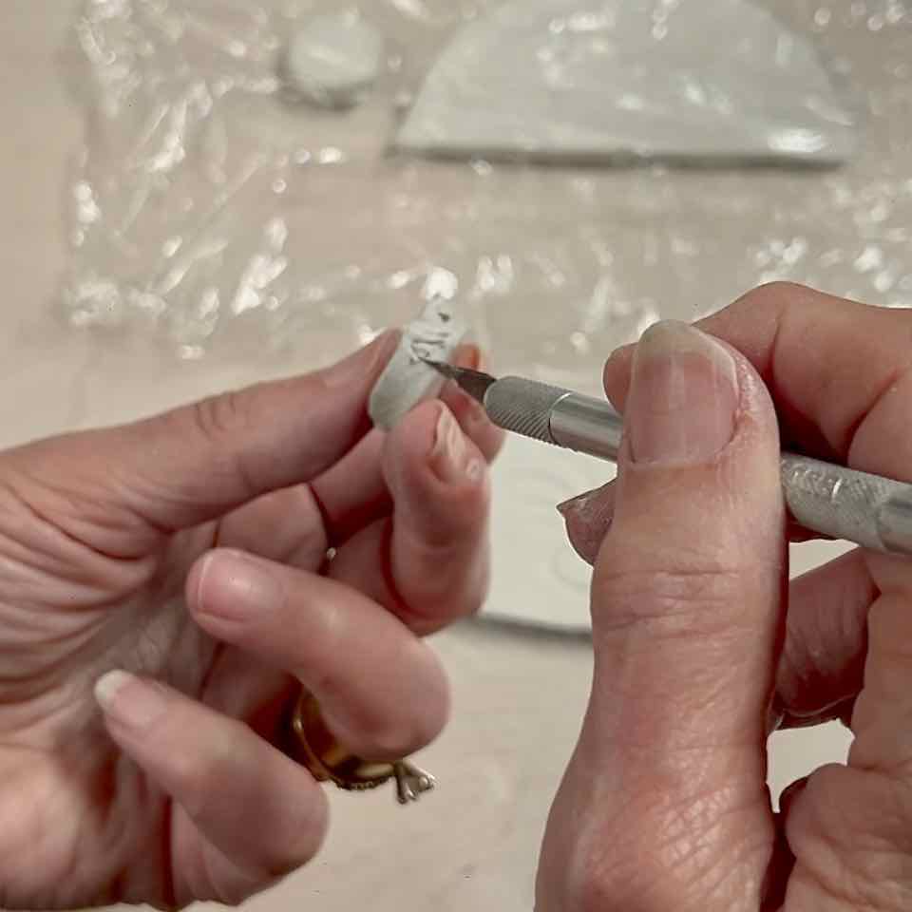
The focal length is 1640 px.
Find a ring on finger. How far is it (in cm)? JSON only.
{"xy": [344, 761], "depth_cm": 24.7}
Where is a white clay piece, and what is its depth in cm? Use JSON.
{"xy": [411, 366], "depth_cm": 22.3}
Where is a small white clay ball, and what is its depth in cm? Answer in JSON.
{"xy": [333, 60], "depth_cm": 33.8}
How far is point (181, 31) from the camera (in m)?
0.35
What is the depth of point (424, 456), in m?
0.22
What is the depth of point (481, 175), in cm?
33.4
